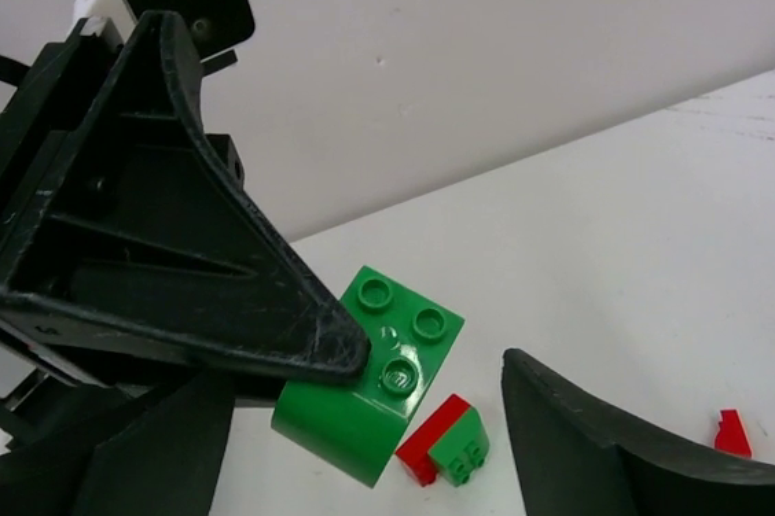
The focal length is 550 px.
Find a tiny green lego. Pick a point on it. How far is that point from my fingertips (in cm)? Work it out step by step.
Where the fingertips would meet: pixel (368, 363), depth ≈ 14.9 cm
Tiny green lego: pixel (352, 426), depth ≈ 12.5 cm
Ahead = object depth - fingertip depth = 12.5 - 14.9 = -2.4 cm
Right of the fingertips ≈ -0.3 cm
Down from the fingertips ≈ 1.1 cm
Straight-line distance = √(ahead² + right² + down²) = √((-2.4)² + (-0.3)² + 1.1²) = 2.7 cm
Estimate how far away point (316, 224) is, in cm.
68.5
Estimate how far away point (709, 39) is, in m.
0.593
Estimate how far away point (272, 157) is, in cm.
61.7
